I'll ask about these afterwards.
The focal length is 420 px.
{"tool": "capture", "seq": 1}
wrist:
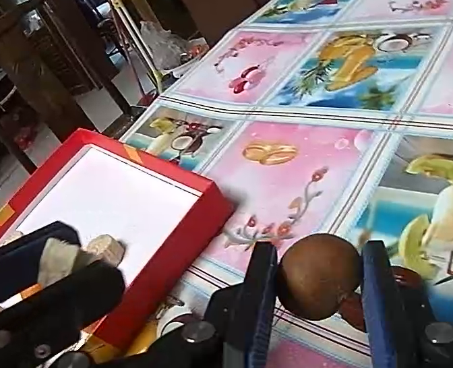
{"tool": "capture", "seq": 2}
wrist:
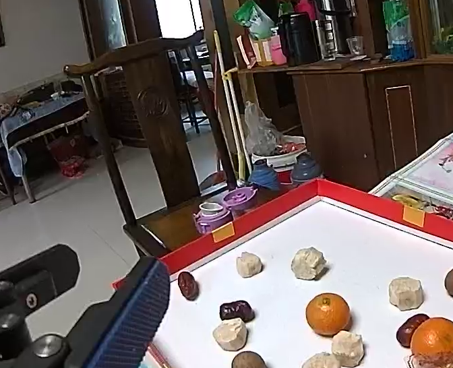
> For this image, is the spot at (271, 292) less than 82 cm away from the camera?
Yes
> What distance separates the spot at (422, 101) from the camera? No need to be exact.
Around 149 cm
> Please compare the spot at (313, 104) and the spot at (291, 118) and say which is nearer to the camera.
The spot at (313, 104)
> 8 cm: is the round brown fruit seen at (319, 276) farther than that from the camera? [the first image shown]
Yes
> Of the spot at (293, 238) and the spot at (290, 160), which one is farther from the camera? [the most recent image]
The spot at (290, 160)
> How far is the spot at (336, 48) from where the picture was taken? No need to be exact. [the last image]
Around 185 cm
